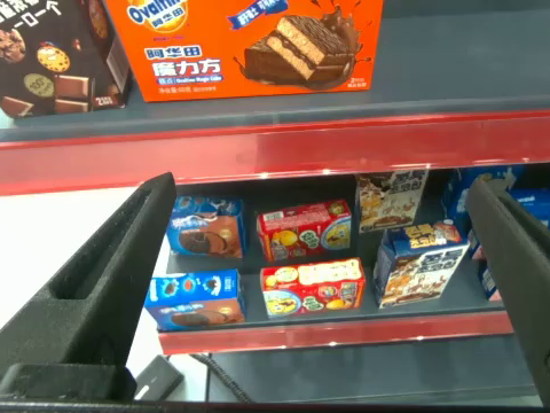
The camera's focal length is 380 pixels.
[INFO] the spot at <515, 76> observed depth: 272 mm
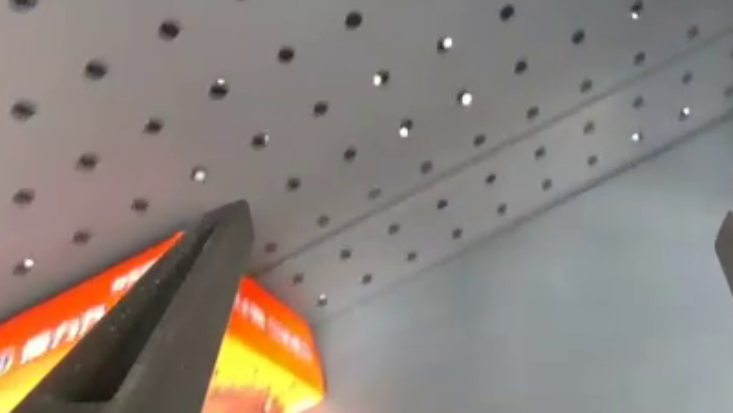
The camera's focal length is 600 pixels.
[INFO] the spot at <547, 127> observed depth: 255 mm
